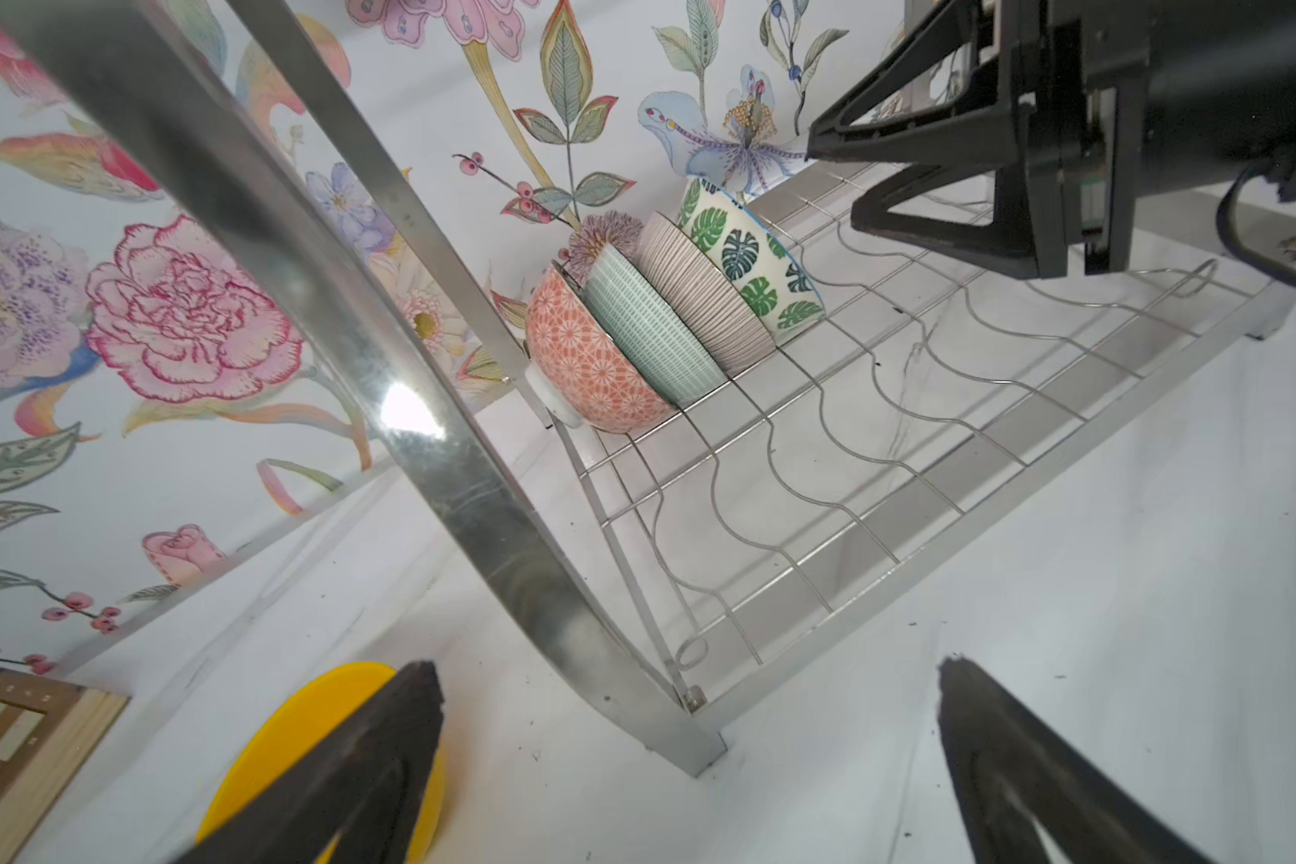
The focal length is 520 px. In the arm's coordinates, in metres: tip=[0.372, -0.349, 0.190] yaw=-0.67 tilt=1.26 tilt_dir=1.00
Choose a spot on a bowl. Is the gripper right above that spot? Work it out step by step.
Bowl: pixel (674, 265)
Going straight down, the gripper lands at: (812, 839)
Offset right in the image ≈ -0.021 m
Offset up in the image ≈ 0.228 m
Image right, in the arm's axes = (cos(yaw), sin(yaw)) = (cos(-0.67), sin(-0.67)) = (0.784, -0.621)
Image up, in the arm's axes = (-sin(yaw), cos(yaw)) = (0.621, 0.784)
Move = offset right · image right + offset up · image up = -0.021 · (0.784, -0.621) + 0.228 · (0.621, 0.784) = (0.125, 0.192) m
Goal = tip + move = (0.372, -0.349) + (0.125, 0.192) = (0.497, -0.157) m
Distance to move = √(0.125² + 0.192²) = 0.229 m
Lined up (within 0.02 m)? 0.229 ≥ 0.02, so no
